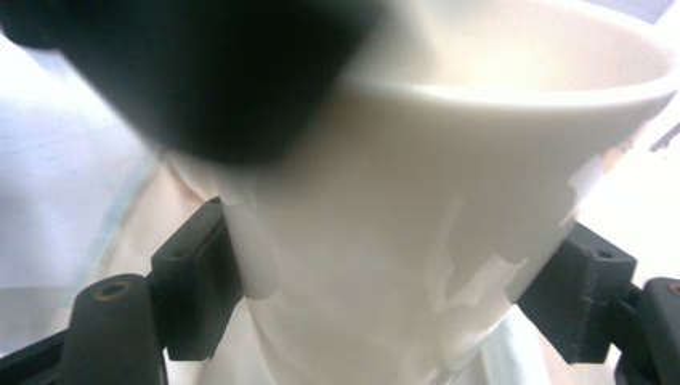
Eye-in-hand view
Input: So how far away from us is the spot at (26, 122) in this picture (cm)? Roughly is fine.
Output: It's 25 centimetres away.
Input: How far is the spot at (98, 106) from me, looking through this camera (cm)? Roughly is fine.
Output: 27 centimetres or so.
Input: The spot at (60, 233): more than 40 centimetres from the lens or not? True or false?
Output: false
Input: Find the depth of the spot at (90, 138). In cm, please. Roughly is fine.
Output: 25 centimetres.
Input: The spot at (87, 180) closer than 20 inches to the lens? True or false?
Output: true
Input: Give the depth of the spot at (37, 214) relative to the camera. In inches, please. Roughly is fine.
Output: The spot at (37, 214) sits about 8 inches away.
